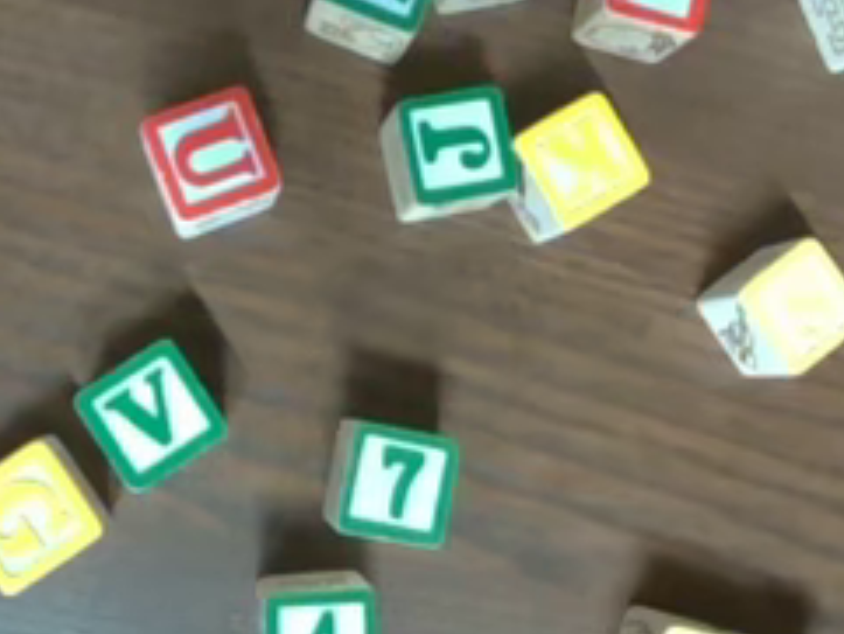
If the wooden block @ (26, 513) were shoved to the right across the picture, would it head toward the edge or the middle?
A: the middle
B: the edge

A

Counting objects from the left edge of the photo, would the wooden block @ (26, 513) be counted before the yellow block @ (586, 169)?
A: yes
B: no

A

